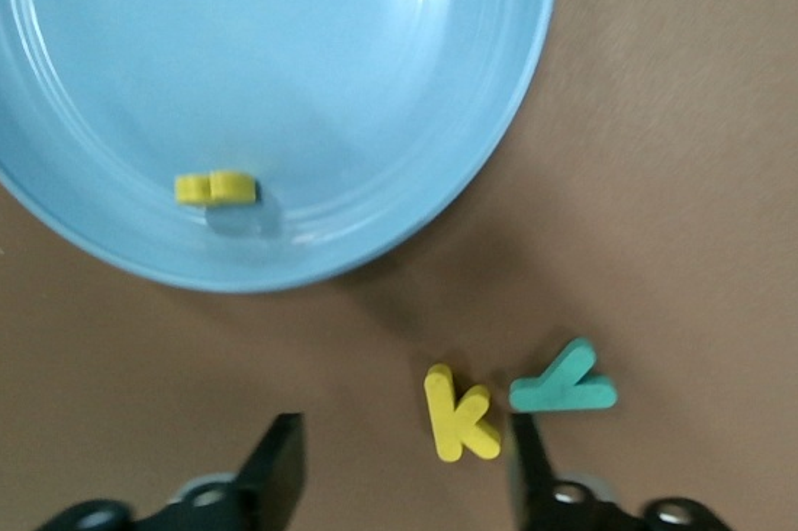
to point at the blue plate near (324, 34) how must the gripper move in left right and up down left by 1.0 in, up by 4.8 in
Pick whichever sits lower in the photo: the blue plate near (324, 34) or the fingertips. the fingertips
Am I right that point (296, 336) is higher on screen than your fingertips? yes
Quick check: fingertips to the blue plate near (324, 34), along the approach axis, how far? 1.0 in
